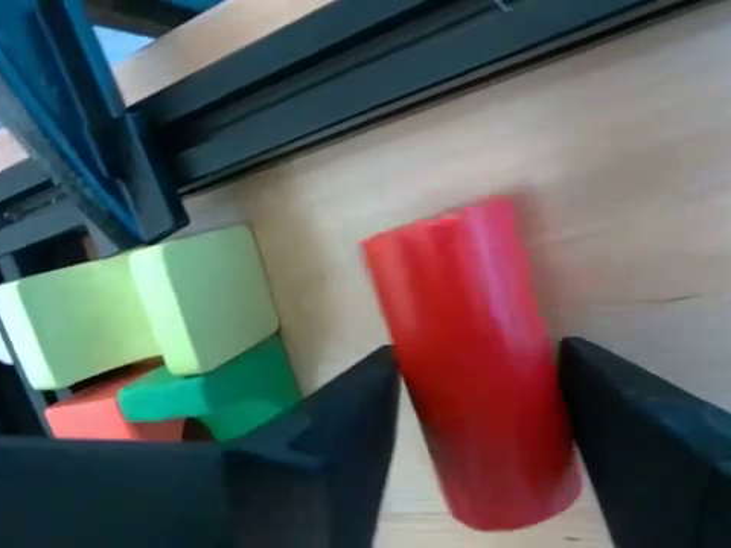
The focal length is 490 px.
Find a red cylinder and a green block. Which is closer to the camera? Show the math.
Red cylinder: pixel (448, 264), depth ≈ 8.8 cm
Green block: pixel (235, 396), depth ≈ 11.2 cm
Depths: 8.8 < 11.2
Closer: red cylinder
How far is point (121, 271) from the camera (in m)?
0.119
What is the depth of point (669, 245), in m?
0.094
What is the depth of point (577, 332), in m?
0.105
